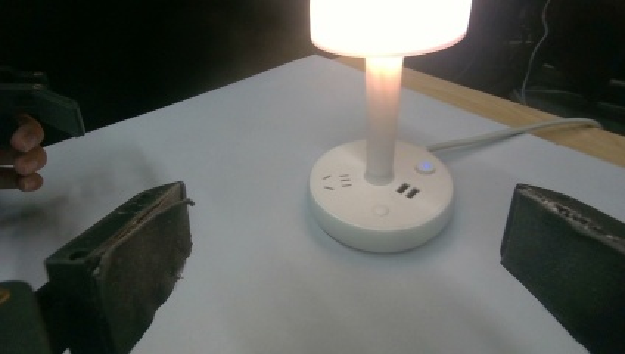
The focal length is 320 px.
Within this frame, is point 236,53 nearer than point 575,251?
No

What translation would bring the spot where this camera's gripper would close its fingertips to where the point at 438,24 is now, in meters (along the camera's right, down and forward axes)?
(0.053, -0.081, 0.043)

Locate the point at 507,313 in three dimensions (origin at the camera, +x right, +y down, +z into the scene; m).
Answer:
(0.122, 0.085, 0.197)

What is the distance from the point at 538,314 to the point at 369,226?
11.5 cm

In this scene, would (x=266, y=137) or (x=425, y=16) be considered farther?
(x=266, y=137)

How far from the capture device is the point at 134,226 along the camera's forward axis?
6.2cm

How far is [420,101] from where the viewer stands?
0.412 metres

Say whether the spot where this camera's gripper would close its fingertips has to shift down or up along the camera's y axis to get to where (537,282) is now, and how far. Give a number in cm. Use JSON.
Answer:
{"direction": "down", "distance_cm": 1.8}

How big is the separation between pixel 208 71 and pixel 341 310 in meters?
0.428

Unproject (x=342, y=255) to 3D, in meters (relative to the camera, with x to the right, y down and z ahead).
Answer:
(0.023, 0.059, 0.240)

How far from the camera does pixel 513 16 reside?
144.3 cm

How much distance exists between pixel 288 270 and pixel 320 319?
0.044 metres

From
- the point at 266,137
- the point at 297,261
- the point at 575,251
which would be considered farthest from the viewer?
the point at 266,137

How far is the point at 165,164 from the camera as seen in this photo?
1.135ft

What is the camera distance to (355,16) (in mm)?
156

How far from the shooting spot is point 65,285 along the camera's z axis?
2.10 inches

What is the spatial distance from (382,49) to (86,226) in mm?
287

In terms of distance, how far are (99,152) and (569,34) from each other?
1.776m

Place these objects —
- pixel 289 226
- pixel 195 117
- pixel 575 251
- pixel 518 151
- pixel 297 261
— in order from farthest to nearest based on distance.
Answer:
pixel 195 117 > pixel 518 151 > pixel 289 226 > pixel 297 261 > pixel 575 251

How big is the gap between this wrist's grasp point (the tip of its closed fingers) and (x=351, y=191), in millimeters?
140

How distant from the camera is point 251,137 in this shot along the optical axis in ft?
1.232

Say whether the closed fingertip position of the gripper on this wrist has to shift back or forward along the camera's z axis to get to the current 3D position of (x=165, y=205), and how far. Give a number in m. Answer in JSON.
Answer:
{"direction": "back", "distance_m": 0.040}

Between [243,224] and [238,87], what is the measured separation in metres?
0.286

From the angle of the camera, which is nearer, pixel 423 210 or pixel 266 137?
pixel 423 210

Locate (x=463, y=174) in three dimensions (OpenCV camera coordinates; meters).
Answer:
(0.141, -0.002, 0.297)

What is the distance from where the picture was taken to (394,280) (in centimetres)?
22.0

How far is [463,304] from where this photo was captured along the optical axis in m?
0.204
